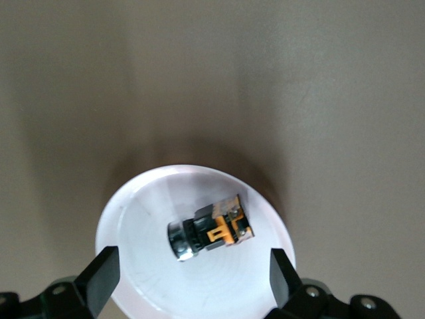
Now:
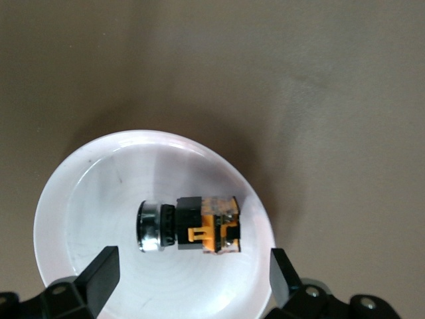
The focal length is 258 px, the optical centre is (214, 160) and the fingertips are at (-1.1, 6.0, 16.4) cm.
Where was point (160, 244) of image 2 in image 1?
[192, 252]
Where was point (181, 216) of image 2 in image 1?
[199, 225]
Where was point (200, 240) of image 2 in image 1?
[221, 238]
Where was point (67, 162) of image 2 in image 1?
[104, 215]
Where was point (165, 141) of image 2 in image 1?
[169, 172]
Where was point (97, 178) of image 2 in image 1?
[131, 218]
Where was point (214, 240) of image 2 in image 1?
[231, 234]
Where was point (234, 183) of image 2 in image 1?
[234, 184]
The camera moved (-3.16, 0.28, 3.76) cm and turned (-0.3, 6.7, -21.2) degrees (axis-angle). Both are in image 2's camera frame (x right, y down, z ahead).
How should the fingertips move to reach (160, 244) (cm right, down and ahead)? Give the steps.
Match in image 1: (192, 252)
Lens distortion: small
With the camera's turn undone = (192, 252) rotated by (0.3, -6.7, 21.2) degrees = (129, 233)
Shift in x = 129 - 160 = -31 px
Pixels from centre = 129 - 214 = -85 px
Depth = (focal length * move right - pixels from centre * move ahead) / shift = (258 * (-3.16) - (-85) * 3.76) / (-31) = (-815.28 - (-319.6)) / (-31) = -495.68 / (-31) = 16.0 cm
Right of the camera = (x - centre x) * depth / focal length = (160 - 214) * 16.0 / 258 = -3.3 cm
Down from the camera = (y - centre y) * depth / focal length = (244 - 160) * 16.0 / 258 = 5.2 cm
From the fingertips = (right, down, depth) - fingertips = (-3.3, 5.2, 16.0) - (-1.1, 6.0, 16.4) = (-2.2, -0.8, -0.4) cm
If I closed now, would that point be between the fingertips? maybe
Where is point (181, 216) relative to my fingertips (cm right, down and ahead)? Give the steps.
Match in image 1: (199, 225)
Lens distortion: small
With the camera's turn undone = (199, 225) rotated by (0.3, -6.7, 21.2) degrees = (146, 209)
Shift in x = 146 - 181 = -35 px
Pixels from centre = 146 - 214 = -68 px
Depth = (focal length * move right - pixels from centre * move ahead) / shift = (258 * (-3.16) - (-68) * 3.76) / (-35) = (-815.28 - (-255.68)) / (-35) = -559.6 / (-35) = 16.0 cm
Right of the camera = (x - centre x) * depth / focal length = (181 - 214) * 16.0 / 258 = -2.0 cm
Down from the camera = (y - centre y) * depth / focal length = (216 - 160) * 16.0 / 258 = 3.5 cm
From the fingertips = (right, down, depth) - fingertips = (-2.0, 3.5, 16.0) - (-1.1, 6.0, 16.4) = (-0.9, -2.5, -0.4) cm
If I closed now, would that point be between the fingertips? no
